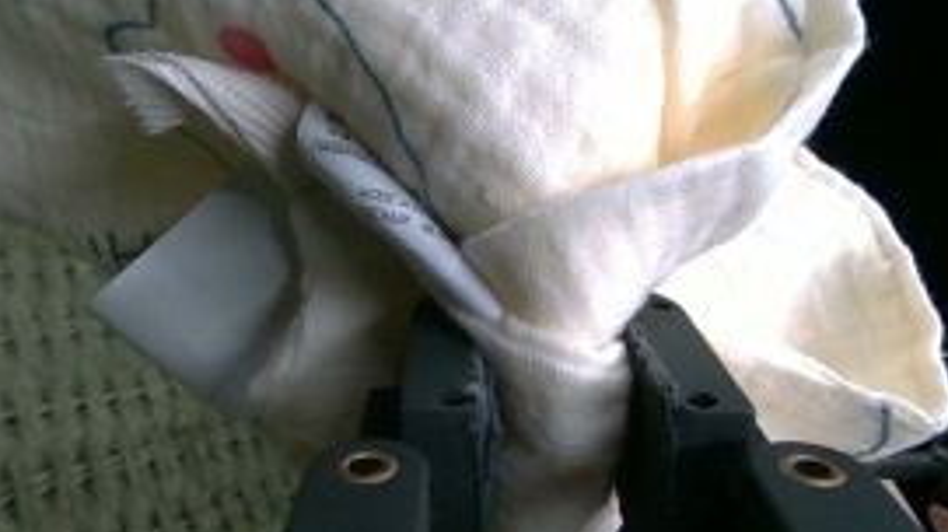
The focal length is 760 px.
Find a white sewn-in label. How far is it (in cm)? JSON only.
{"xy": [344, 166], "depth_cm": 8.6}
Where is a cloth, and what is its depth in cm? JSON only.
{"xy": [571, 47], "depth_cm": 8.2}
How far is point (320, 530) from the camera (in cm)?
6.0
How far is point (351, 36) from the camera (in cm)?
8.2
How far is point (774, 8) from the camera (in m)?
0.090
